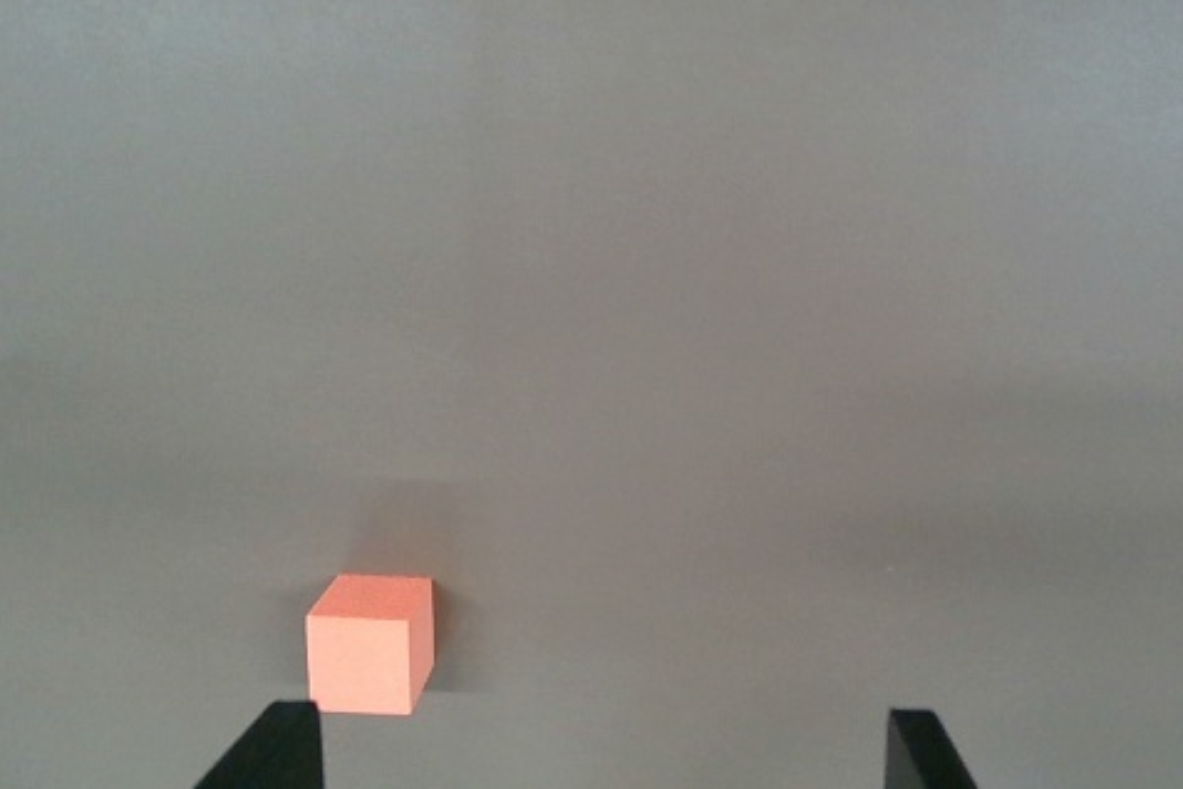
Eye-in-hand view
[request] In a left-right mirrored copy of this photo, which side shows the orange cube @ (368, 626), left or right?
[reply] right
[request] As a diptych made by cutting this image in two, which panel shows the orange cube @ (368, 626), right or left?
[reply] left
